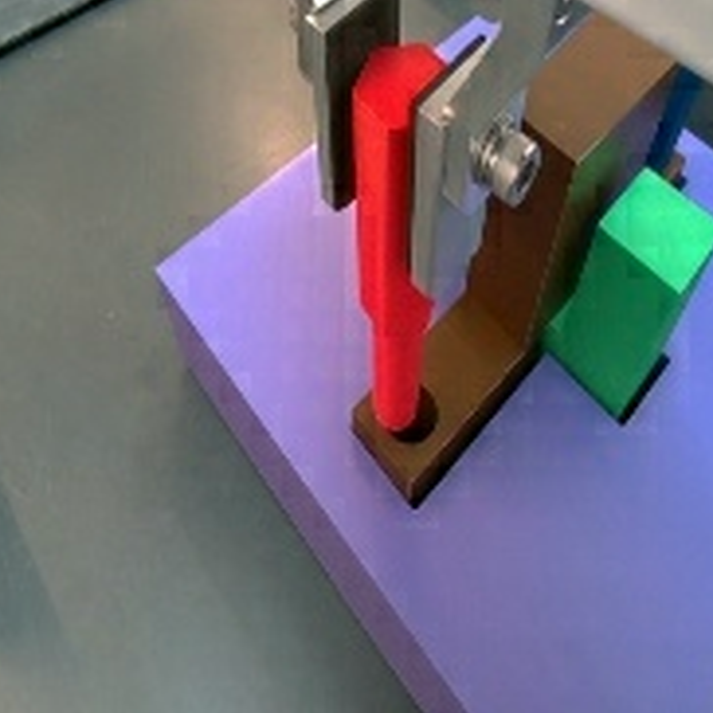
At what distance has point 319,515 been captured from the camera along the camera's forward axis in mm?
220

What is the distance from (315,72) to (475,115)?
41 mm

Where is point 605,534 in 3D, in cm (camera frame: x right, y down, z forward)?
(8.5, 4.6, 20.7)

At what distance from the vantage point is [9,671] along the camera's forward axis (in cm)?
24.1

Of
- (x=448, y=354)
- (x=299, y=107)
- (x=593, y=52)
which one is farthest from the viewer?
(x=299, y=107)

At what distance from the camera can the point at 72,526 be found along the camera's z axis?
266 millimetres

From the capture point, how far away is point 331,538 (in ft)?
0.728

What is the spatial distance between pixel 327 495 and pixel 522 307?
8.5 centimetres

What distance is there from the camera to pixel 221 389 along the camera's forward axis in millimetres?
259

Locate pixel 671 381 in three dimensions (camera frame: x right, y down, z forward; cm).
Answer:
(12.2, 0.7, 23.3)

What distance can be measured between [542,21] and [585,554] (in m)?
0.149

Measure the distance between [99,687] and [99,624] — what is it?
19 mm

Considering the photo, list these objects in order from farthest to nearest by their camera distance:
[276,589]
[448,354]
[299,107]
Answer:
[299,107], [276,589], [448,354]

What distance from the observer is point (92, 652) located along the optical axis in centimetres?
24.4

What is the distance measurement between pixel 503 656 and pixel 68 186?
0.305 meters

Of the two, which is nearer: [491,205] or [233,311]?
[491,205]

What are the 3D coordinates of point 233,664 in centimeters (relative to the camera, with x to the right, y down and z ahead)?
(-4.8, 9.1, 24.2)

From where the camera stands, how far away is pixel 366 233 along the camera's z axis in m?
0.154

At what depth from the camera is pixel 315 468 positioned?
218mm

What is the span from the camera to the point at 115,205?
1.140ft

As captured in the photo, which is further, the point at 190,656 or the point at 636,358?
the point at 190,656

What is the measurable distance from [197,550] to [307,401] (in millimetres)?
76

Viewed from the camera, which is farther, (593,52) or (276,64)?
(276,64)
